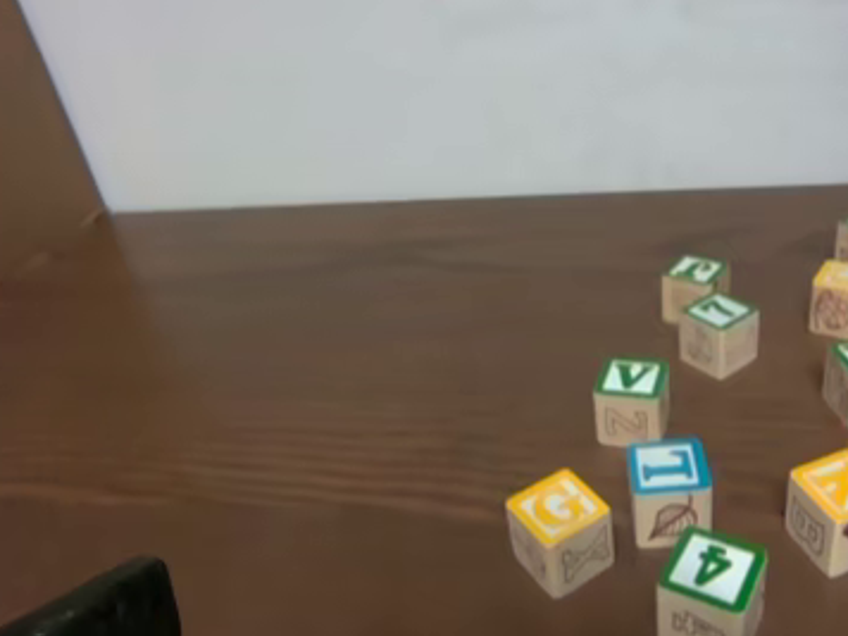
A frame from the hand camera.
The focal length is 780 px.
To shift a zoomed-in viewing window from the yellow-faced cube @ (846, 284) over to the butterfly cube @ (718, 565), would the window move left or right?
Left
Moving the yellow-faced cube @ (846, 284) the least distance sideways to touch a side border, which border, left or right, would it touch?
Right
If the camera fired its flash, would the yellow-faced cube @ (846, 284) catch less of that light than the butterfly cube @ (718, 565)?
Yes
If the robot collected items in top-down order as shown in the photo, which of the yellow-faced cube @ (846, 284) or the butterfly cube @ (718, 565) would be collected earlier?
The yellow-faced cube
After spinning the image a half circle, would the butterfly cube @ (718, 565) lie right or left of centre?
Left
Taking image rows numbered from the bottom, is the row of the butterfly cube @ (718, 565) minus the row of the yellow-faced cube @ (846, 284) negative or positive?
Negative
